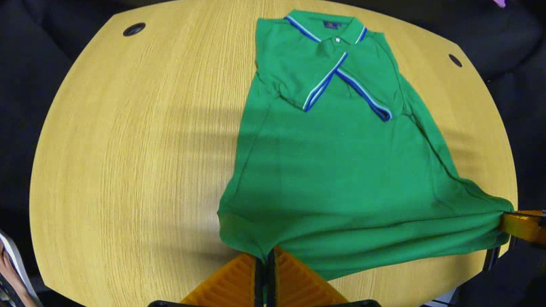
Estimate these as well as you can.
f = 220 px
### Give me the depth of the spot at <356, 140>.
about 272 mm

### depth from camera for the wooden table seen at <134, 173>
about 237 mm

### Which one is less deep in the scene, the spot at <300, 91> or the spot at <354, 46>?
the spot at <300, 91>

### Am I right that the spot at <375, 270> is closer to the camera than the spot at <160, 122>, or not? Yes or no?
yes

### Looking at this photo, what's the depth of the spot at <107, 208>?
about 216 mm

